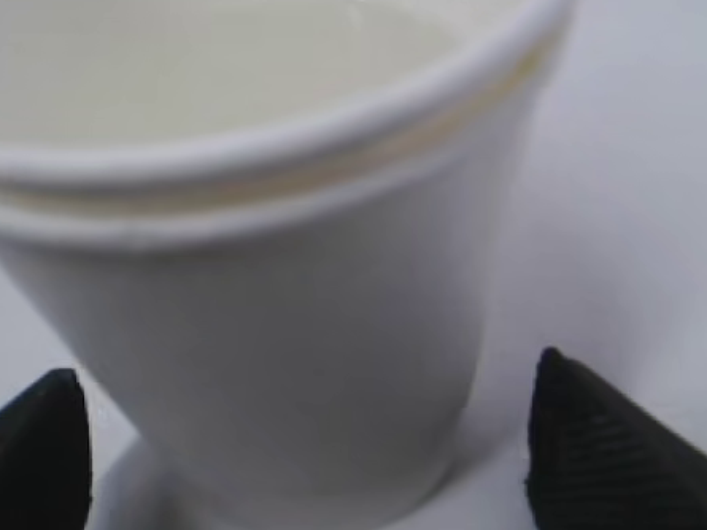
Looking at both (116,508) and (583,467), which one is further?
(116,508)

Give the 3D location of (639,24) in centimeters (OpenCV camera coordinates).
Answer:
(7.5, -6.4, 21.0)

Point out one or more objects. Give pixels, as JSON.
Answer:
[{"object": "paper cup", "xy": [264, 265]}]

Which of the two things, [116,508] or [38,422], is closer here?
[38,422]

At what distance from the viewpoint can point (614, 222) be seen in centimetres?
16.1

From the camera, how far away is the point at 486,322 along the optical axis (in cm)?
14.6

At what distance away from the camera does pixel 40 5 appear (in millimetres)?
98

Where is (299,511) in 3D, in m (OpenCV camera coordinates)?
(-0.008, 0.038, 0.120)

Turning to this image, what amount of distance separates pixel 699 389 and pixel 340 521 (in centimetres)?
6.3

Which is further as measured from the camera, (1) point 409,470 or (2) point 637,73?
(2) point 637,73

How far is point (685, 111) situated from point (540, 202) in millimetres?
46

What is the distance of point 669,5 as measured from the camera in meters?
0.215

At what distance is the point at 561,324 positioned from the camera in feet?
0.475

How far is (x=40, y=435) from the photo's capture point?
0.100 meters

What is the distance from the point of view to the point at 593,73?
197mm

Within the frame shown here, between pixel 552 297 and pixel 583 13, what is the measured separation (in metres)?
0.103

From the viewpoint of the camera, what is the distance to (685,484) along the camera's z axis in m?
0.085

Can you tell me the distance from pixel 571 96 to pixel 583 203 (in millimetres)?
38
